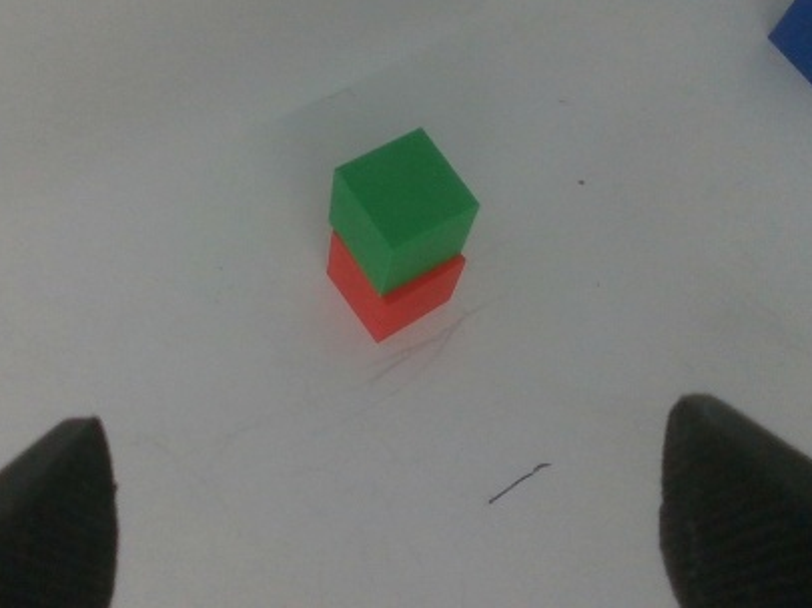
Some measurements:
- whats the distance gripper tips -> the green cube
- Straight-line range from the fingertips to the green cube: 11.6 in.
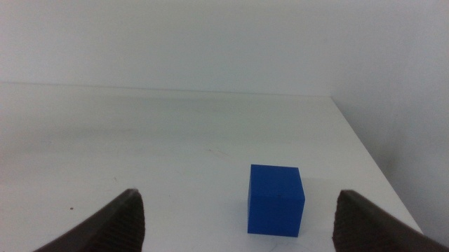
- whats the distance gripper tips -> the blue cube
- Straight-line range from the fingertips to the blue cube: 6.9 in.
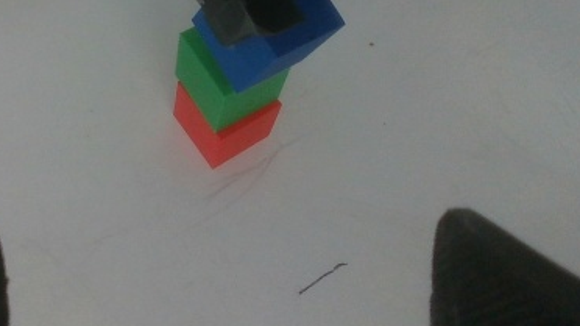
- whats the distance gripper tips -> the green cube
- Straight-line range from the fingertips to the green cube: 11.5 in.
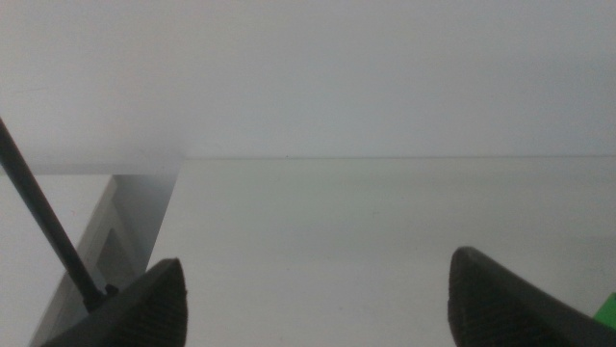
- whats the distance gripper tips -> the thin dark rod
- Straight-line range from the fingertips to the thin dark rod: 14.9 in.
